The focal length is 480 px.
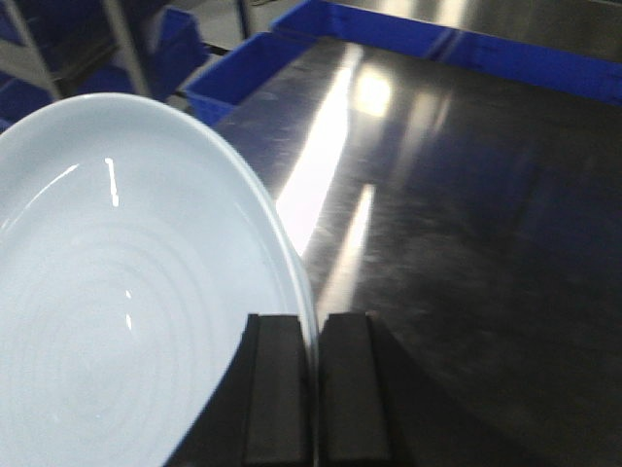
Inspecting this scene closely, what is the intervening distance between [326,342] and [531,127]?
526 millimetres

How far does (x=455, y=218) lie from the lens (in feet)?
1.446

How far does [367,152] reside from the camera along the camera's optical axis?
50.9 centimetres

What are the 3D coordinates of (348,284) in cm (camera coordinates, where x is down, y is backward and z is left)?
(5.2, -38.5, -3.2)

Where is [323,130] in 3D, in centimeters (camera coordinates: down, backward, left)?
(-9.9, -53.9, -1.7)

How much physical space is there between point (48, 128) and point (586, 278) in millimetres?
390

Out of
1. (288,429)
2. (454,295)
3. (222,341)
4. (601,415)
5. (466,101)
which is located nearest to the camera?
(288,429)

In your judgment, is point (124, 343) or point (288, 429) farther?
point (124, 343)

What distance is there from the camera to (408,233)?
0.427m

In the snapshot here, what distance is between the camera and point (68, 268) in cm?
18.0

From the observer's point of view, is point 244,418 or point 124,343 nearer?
point 244,418

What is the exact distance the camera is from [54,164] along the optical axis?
184 millimetres

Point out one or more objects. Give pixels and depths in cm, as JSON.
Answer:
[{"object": "large pale bluish-white plate", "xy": [108, 321], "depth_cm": 17.1}, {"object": "steel table", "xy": [466, 195], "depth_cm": 46.5}]

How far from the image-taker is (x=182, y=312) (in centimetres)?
16.3

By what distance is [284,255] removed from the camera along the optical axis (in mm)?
130

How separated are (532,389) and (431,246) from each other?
0.136 meters

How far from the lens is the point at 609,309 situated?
14.43 inches

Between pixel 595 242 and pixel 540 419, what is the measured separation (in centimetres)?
18.0
